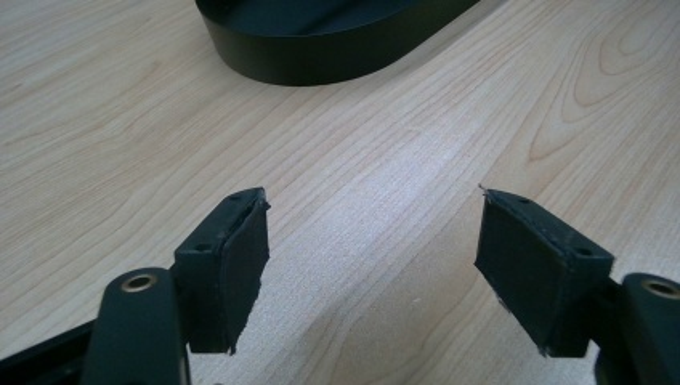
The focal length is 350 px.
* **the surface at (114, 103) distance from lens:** 21.0 cm
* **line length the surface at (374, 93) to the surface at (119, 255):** 14.6 cm
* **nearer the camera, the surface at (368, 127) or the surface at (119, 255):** the surface at (119, 255)
